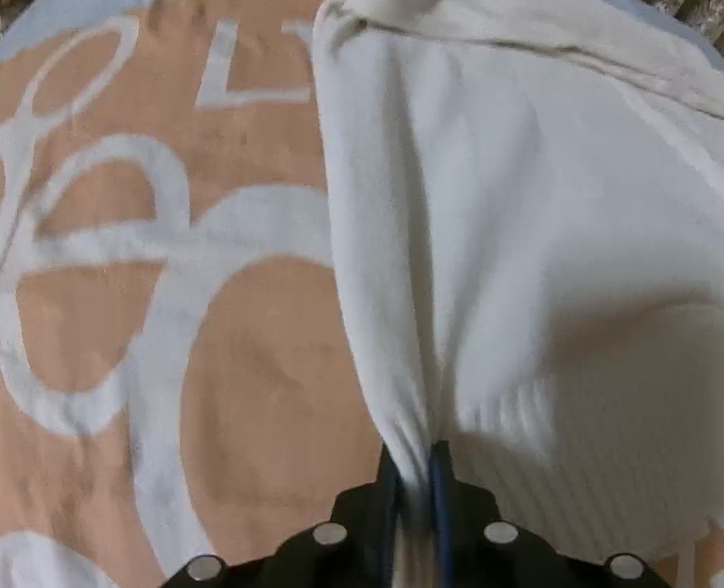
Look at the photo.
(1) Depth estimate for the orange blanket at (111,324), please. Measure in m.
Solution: 0.139 metres
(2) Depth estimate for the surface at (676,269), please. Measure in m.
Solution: 0.164 metres
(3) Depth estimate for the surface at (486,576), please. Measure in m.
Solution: 0.063 metres
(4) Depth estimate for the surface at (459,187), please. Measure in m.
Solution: 0.170 metres
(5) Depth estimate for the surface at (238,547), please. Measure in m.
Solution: 0.109 metres
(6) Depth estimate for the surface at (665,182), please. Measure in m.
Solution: 0.197 metres
